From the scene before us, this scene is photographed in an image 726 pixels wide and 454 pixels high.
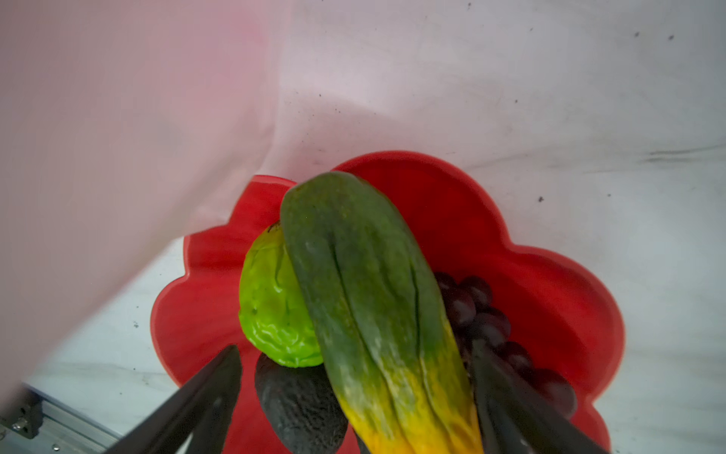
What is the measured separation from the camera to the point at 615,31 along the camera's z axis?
0.385ft

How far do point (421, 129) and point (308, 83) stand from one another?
2.71 inches

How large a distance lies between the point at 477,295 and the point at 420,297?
7.7 cm

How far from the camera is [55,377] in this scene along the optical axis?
0.276m

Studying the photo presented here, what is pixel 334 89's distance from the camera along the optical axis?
0.473 feet

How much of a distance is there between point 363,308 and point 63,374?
0.393 meters

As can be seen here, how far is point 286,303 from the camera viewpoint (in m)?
0.106

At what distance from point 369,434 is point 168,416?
5.4 cm

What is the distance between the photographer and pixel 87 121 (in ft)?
0.586

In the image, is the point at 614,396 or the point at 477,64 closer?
the point at 477,64

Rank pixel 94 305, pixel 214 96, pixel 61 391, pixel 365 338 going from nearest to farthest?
pixel 365 338 < pixel 214 96 < pixel 94 305 < pixel 61 391

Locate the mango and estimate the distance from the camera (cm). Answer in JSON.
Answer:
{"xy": [365, 294], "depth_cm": 7.7}

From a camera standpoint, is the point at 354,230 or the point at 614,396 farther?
the point at 614,396

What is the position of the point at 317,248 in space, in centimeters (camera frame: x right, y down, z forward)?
(-1.2, 0.9, 8.3)

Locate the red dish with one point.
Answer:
[549, 275]

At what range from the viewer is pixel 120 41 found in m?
0.159

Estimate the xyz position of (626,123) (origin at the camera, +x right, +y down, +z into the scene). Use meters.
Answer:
(0.136, -0.044, 0.127)

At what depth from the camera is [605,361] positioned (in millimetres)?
113

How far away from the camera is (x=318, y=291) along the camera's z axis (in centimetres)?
8.0
